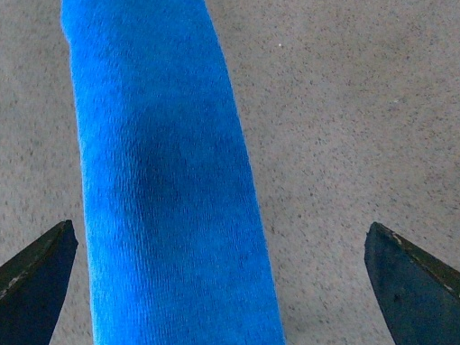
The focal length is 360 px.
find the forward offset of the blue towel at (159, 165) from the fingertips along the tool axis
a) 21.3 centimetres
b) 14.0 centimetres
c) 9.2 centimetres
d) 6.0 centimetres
c) 9.2 centimetres
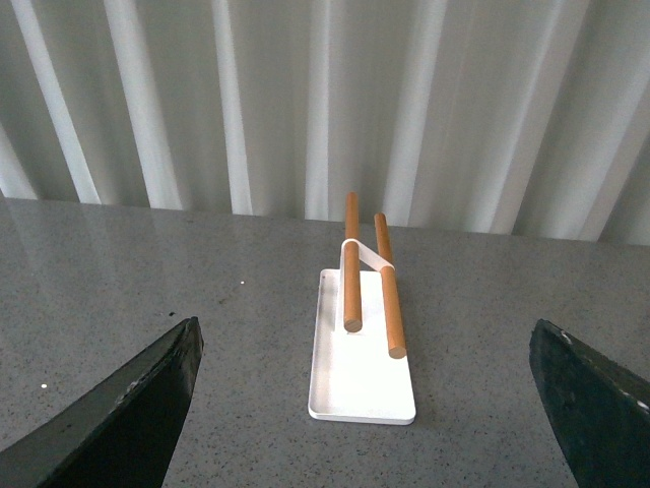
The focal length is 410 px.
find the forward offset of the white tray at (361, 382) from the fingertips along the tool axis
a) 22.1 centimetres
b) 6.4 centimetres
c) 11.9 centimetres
a) 22.1 centimetres
